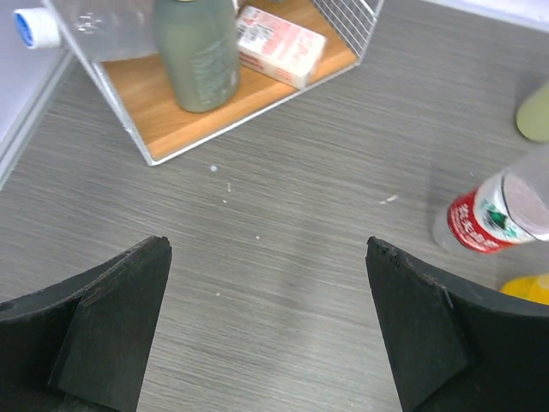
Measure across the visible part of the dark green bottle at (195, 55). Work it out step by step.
True size ≈ 7.7 cm
Edge pixels: (161, 57), (236, 53)
Size in the image = √((236 − 161)² + (57 − 53)²) = 75 px
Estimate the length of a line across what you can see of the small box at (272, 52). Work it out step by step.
True size ≈ 7.2 cm
Edge pixels: (264, 73), (287, 21)
Size in the image = √((287 − 264)² + (73 − 21)²) = 57 px
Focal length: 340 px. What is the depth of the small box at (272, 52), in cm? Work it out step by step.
Depth = focal length × true size / size in the image = 340 × 7.2 / 57 = 42.9 cm
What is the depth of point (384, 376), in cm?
33.1
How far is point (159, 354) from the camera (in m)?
0.33
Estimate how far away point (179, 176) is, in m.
0.39
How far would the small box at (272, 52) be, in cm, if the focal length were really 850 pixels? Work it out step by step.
Depth = focal length × true size / size in the image = 850 × 7.2 / 57 = 107.4 cm
